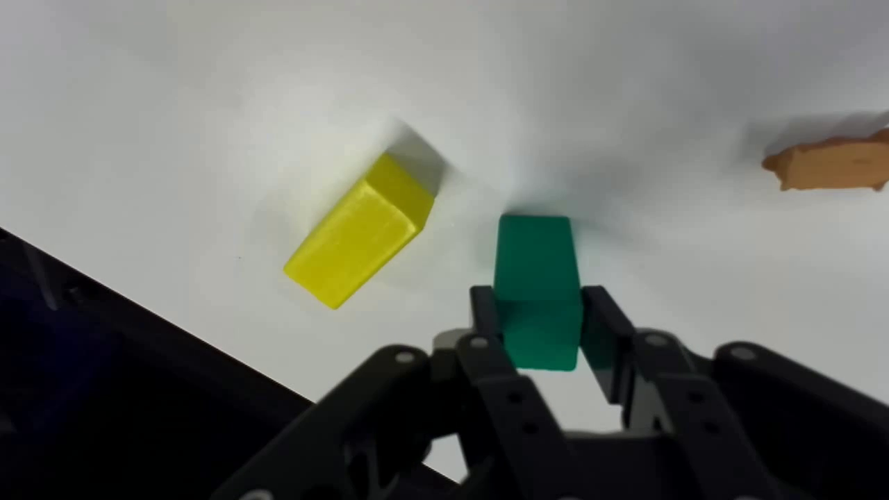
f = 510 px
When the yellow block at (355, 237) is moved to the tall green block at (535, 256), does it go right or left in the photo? right
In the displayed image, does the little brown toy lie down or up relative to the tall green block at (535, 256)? up
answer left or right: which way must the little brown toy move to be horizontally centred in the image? left
